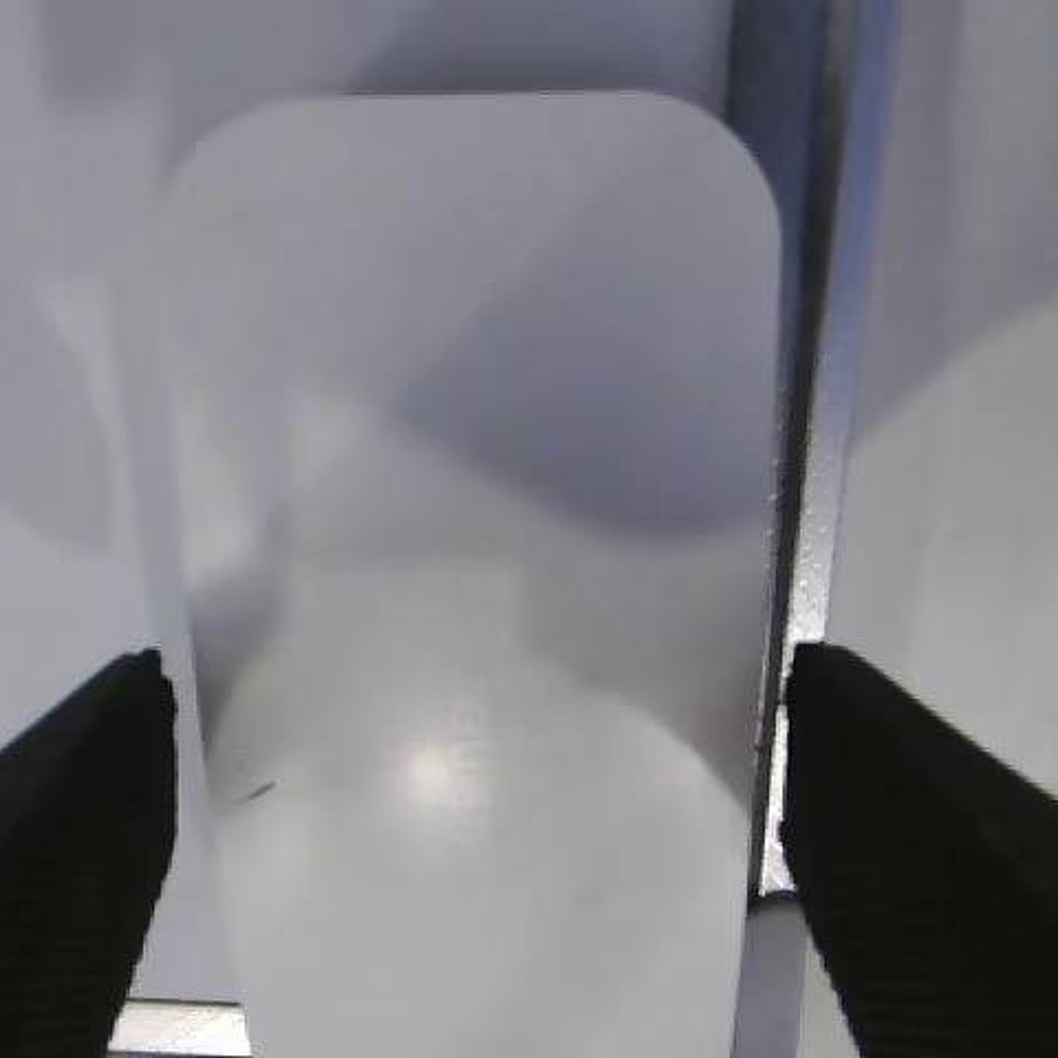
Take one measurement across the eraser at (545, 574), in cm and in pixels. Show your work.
Physical size ~ 6.5 cm
Edges: (188, 574), (770, 574)
Size in the image = 770 - 188 = 582 px
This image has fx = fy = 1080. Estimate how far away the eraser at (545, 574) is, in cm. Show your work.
Distance from the camera = focal length * physical size / size in the image = 1080 * 6.5 / 582 = 12.1 cm
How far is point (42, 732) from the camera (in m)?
0.097
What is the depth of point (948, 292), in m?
0.141
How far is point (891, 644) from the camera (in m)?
0.158
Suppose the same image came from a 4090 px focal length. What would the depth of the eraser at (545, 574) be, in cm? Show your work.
Distance from the camera = focal length * physical size / size in the image = 4090 * 6.5 / 582 = 45.7 cm
